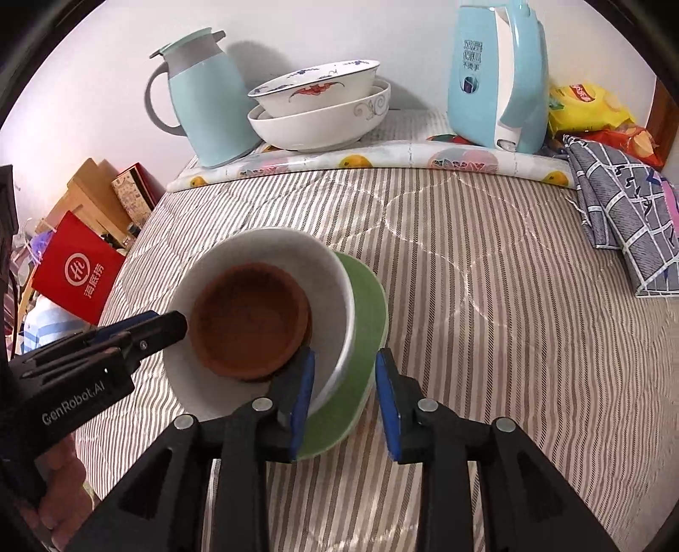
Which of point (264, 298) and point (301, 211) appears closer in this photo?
point (264, 298)

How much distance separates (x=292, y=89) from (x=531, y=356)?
0.334 metres

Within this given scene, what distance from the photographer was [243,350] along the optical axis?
0.137 metres

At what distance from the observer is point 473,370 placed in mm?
162

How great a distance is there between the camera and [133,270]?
0.960 feet

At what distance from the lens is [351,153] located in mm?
269

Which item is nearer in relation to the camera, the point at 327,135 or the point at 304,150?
the point at 327,135

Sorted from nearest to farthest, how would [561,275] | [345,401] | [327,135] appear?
1. [345,401]
2. [561,275]
3. [327,135]

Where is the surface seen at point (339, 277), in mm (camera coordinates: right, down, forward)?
(-3, -6, 133)

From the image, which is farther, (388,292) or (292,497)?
(388,292)

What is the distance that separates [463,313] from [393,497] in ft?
0.469

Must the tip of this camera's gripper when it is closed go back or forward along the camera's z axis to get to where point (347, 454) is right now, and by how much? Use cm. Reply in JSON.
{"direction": "forward", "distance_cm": 2.1}

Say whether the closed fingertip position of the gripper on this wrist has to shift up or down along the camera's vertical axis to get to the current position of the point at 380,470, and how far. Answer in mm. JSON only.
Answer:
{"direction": "down", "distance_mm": 83}

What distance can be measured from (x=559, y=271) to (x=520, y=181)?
0.125 meters

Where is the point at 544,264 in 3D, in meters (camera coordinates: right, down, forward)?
(0.181, -0.022, 0.186)

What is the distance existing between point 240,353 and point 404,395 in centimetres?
9.6

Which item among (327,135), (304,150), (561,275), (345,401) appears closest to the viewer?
(345,401)

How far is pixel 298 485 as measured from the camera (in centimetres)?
14.3

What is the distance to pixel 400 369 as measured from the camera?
174mm

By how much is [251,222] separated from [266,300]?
0.163 meters

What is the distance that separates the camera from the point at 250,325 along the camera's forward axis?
0.145m

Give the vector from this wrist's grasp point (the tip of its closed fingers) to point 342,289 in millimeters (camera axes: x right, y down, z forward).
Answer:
(-3, -36, 4)

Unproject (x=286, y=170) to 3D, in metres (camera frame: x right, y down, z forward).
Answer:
(-0.074, -0.149, 0.297)

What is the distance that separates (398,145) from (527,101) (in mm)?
157

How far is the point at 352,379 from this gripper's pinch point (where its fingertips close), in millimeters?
16

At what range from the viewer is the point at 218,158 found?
34.7cm

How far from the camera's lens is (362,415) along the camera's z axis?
0.532 ft
